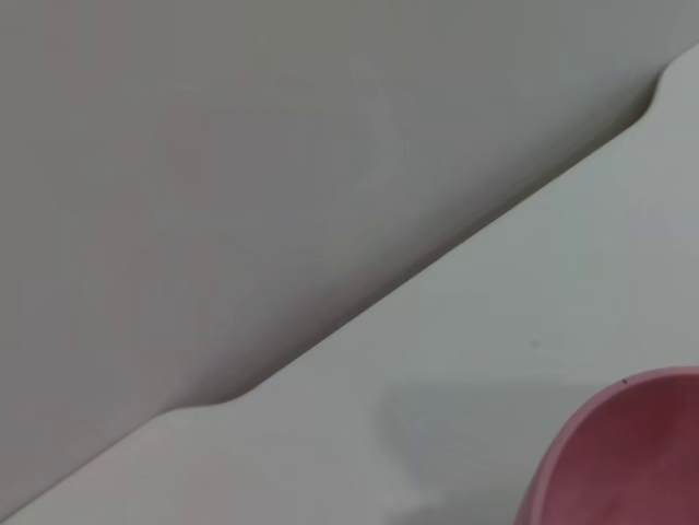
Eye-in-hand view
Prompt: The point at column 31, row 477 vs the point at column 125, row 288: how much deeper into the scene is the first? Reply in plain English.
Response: The point at column 31, row 477 is more remote from the camera than the point at column 125, row 288 by 6.1 centimetres.

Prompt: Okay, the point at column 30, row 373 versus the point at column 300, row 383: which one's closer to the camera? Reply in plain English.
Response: For the point at column 30, row 373 versus the point at column 300, row 383, closer to the camera is the point at column 30, row 373.

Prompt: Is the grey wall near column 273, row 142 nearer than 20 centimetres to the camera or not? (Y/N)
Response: N.

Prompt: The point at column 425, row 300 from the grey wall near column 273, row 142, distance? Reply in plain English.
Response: The straight-line distance between the point at column 425, row 300 and the grey wall near column 273, row 142 is 15.1 centimetres.

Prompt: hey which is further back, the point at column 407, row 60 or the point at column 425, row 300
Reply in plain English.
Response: As for the point at column 407, row 60 and the point at column 425, row 300, the farther away is the point at column 425, row 300.

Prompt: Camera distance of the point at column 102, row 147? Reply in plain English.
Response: The point at column 102, row 147 appears at a camera distance of 27.1 centimetres.

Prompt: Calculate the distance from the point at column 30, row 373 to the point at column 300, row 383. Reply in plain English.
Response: Going straight from the point at column 30, row 373 to the point at column 300, row 383 covers 15.0 centimetres.

